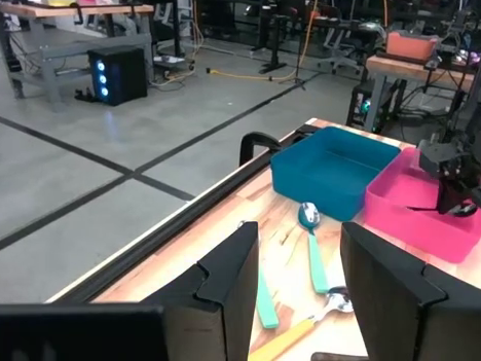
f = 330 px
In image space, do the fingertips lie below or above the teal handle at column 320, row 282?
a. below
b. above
b. above
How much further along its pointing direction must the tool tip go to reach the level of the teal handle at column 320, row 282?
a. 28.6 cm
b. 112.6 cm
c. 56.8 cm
a. 28.6 cm
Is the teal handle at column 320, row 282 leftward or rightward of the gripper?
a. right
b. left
a. right
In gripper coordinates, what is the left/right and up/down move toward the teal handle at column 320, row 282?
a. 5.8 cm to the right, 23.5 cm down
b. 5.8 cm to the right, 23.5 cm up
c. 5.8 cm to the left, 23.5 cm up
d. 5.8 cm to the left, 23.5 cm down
a. 5.8 cm to the right, 23.5 cm down
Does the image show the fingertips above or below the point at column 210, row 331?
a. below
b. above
b. above
